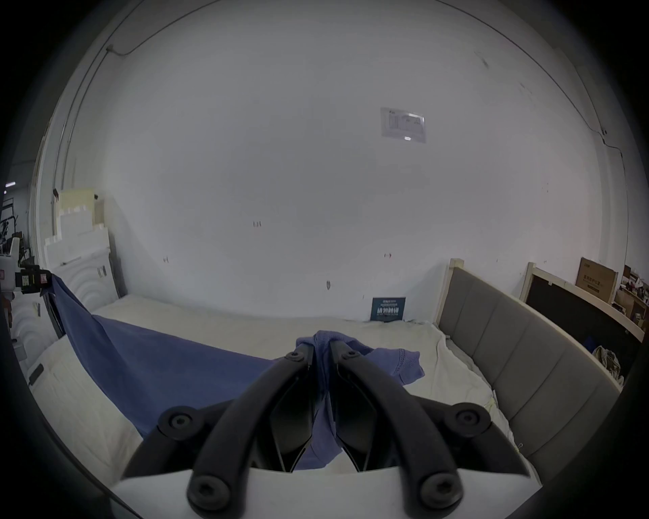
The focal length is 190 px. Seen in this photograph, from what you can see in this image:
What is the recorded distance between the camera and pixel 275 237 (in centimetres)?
85.9

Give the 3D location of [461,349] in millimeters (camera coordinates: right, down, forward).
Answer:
(551, 359, 590)

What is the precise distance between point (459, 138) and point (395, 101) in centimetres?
38.2

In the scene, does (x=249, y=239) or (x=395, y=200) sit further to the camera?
(x=249, y=239)

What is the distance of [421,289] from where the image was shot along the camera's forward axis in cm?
90.6

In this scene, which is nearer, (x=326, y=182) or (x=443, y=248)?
(x=326, y=182)

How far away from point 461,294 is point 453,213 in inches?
15.88

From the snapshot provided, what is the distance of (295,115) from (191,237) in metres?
0.810

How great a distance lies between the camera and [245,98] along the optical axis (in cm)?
68.0

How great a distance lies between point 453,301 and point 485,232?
471 mm

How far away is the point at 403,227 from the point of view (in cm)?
83.3

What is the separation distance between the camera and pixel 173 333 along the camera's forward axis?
0.657 m

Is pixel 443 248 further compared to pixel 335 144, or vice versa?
pixel 443 248

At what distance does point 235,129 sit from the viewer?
726 millimetres

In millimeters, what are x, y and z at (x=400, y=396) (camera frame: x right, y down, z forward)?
(27, 49, 54)

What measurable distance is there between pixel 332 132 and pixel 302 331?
90.2 centimetres

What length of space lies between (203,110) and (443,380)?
5.296 feet

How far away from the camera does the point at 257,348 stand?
2.218 ft

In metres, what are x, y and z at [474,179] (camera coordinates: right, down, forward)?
(0.783, -0.422, 0.749)

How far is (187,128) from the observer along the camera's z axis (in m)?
0.710

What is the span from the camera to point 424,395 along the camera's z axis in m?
0.436
